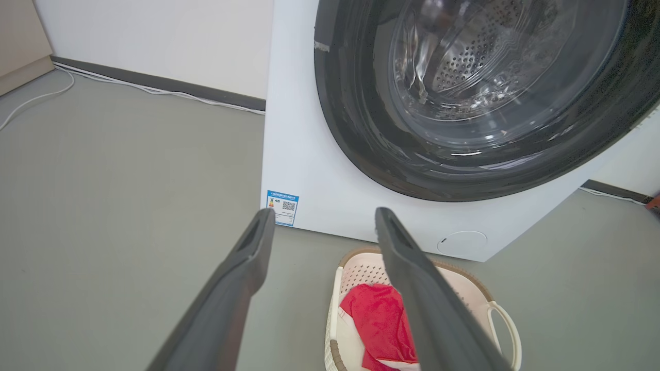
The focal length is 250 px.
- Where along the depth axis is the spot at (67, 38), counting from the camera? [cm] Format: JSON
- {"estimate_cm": 98.0}
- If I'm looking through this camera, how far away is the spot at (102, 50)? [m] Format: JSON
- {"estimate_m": 1.020}
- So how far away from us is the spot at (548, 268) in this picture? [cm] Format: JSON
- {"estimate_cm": 78.0}
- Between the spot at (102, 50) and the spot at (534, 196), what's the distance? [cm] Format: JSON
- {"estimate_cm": 157.4}
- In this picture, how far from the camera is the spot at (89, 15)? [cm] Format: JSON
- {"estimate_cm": 92.3}
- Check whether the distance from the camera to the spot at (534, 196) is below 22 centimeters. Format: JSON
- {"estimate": false}
